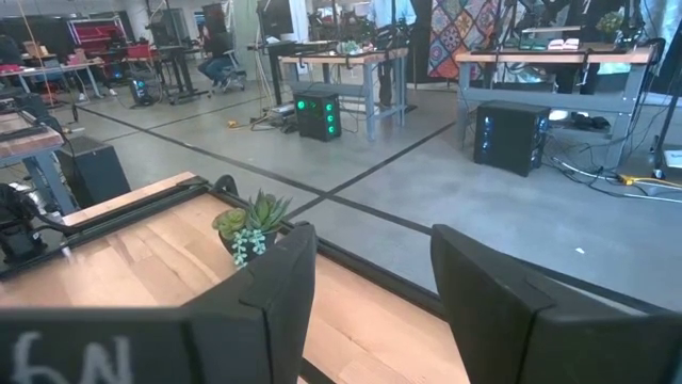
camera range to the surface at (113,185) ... 2.52m
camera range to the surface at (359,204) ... 2.48m
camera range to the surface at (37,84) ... 5.08m
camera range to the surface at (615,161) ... 2.46m
